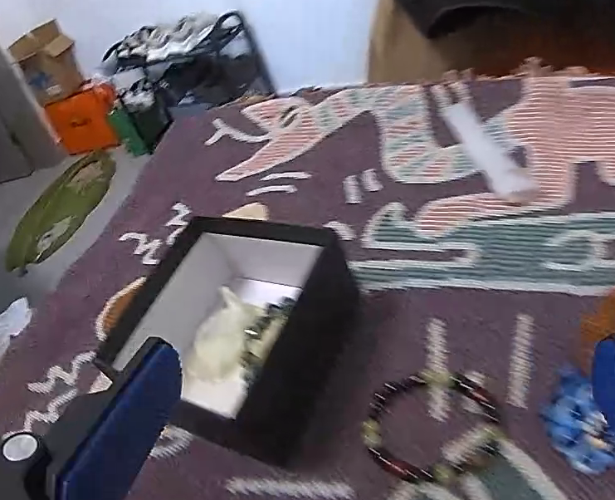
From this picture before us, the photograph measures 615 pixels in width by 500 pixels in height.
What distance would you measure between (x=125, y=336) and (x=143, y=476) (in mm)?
83

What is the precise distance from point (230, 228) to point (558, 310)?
0.654 ft

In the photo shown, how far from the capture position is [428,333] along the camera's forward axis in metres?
0.28

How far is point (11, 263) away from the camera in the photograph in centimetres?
207.0

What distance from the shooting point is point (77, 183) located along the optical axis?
7.748ft

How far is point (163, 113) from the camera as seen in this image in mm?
2236

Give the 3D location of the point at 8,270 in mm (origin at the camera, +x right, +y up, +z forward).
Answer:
(-1366, -125, 2037)

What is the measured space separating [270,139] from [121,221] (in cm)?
16.1

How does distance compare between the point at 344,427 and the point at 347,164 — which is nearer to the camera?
the point at 344,427

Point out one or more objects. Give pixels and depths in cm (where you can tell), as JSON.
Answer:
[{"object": "box", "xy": [290, 370], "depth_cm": 24.2}, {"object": "dark red bead bracelet", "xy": [436, 428]}, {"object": "white strip", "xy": [490, 154], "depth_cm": 34.8}]

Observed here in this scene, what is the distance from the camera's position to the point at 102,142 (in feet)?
8.17

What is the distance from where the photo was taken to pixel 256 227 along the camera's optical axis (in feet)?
0.99

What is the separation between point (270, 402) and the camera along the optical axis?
0.23 meters

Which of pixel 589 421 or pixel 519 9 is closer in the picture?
pixel 589 421

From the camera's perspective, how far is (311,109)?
45.7 cm

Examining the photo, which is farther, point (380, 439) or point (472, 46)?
point (472, 46)

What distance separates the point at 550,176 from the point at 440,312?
0.434 feet

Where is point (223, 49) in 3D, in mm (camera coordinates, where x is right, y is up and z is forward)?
(-320, 715, 1738)
